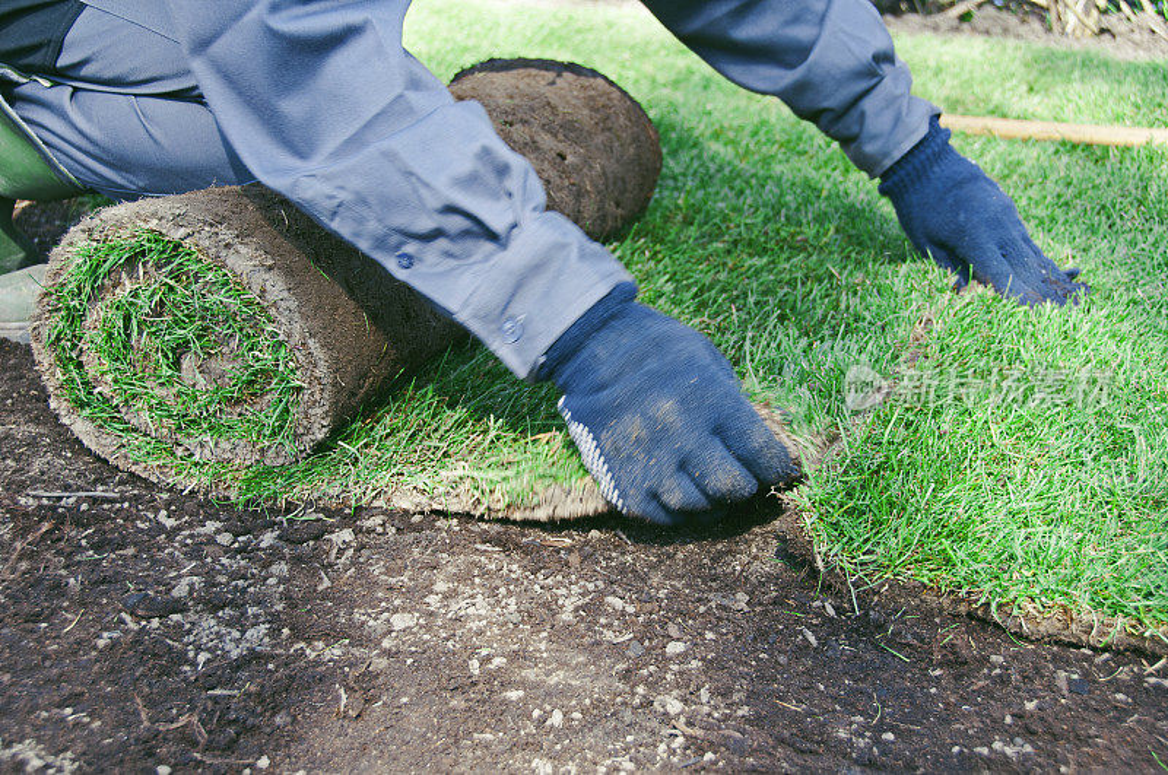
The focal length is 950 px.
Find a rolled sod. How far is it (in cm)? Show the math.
Pixel: (302, 314)
Endpoints: (57, 410), (657, 174)
Span in pixels = sqrt((657 - 57)^2 + (410 - 174)^2) = 645 px
Physical span ≈ 43.8 cm
Distance from the camera = focal length * physical span / span in pixels = 950 * 43.8 / 645 = 64.5 cm
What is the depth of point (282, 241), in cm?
62.0
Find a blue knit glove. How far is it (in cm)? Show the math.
Pixel: (659, 415)
Endpoints: (574, 324), (740, 499)
Span in pixels = sqrt((740 - 574)^2 + (499 - 324)^2) = 241 px
Physical span ≈ 14.6 cm
Distance from the camera = focal length * physical span / span in pixels = 950 * 14.6 / 241 = 57.6 cm
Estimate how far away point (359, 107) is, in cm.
52.2
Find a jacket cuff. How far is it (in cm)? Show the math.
Pixel: (539, 291)
Endpoints: (483, 343), (590, 240)
Span in pixels = sqrt((590 - 483)^2 + (343 - 240)^2) = 149 px
Physical span ≈ 8.5 cm
Distance from the camera = focal length * physical span / span in pixels = 950 * 8.5 / 149 = 54.2 cm
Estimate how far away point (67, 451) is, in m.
0.682
